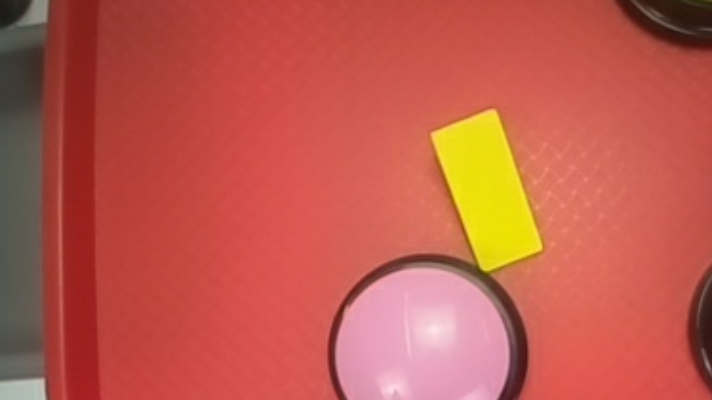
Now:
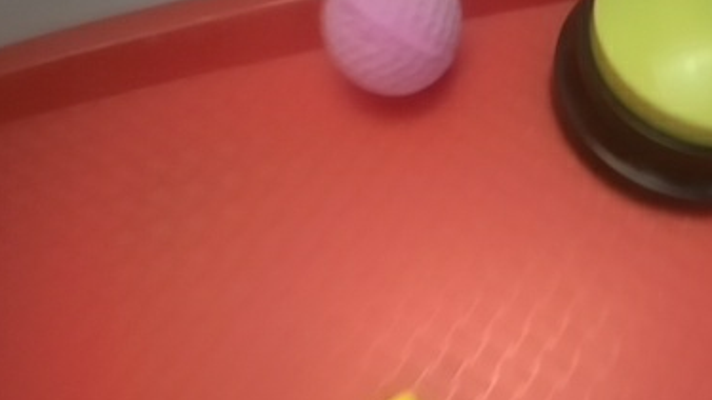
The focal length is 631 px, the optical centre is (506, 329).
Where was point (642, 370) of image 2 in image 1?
[632, 132]
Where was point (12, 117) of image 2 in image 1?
out of view
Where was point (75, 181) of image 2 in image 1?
out of view
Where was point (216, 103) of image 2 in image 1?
out of view
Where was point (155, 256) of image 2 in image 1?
[342, 18]
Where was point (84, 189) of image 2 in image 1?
out of view
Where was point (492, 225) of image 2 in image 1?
[554, 31]
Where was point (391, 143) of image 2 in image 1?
out of view
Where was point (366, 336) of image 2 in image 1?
[468, 86]
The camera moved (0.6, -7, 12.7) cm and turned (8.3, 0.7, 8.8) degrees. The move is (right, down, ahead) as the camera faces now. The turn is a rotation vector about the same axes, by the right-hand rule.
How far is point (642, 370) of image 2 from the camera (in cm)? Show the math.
Same point in image 1: (632, 132)
Lens distortion: small
Without the rotation = (632, 132) rotated by (-8.3, -0.7, -8.8) degrees = (596, 213)
Parallax in y = 213 - 370 = -157 px
Pixels from centre = 213 - 329 = -116 px
Depth = (focal length · move down - pixels from centre · move ahead) / parallax = (631 · (-7) - (-116) · 12.7) / (-157) = (-4417 - (-1473.2)) / (-157) = -2943.8 / (-157) = 18.8 cm
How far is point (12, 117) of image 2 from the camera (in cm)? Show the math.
Same point in image 1: out of view, so can't triangulate
Depth by eye ≈ 20.0 cm
